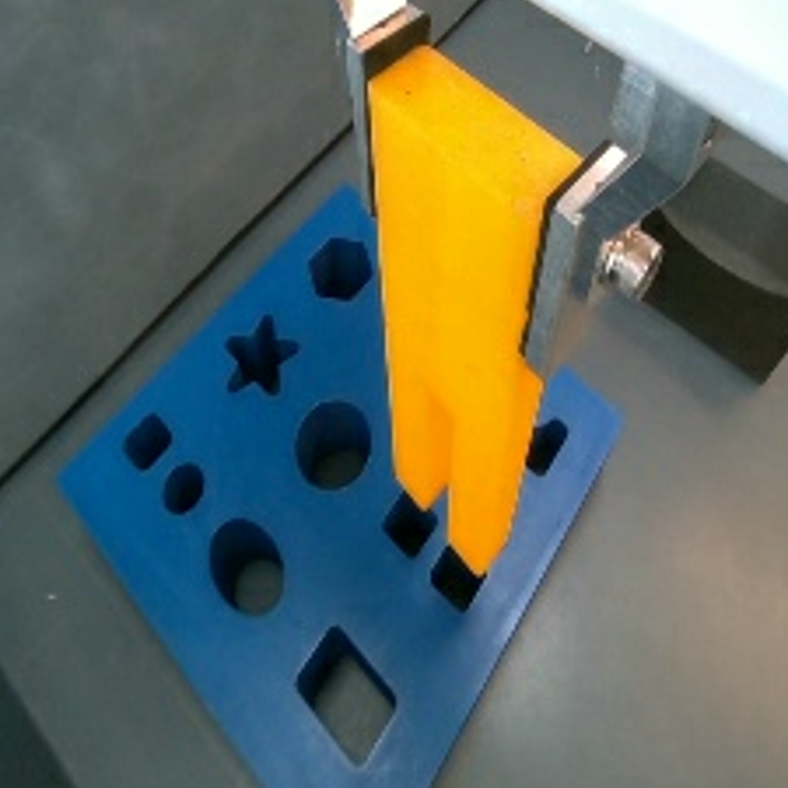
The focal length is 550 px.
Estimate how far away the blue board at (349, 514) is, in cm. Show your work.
Real span ≈ 22.7 cm
Endpoints: (180, 351), (498, 657)
Span in the image = √((498 - 180)² + (657 - 351)²) = 441 px
Distance = focal length · real span / span in the image = 550 · 22.7 / 441 = 28.3 cm
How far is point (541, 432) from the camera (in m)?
0.33
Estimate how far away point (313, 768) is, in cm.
24.2
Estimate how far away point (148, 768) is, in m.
0.28
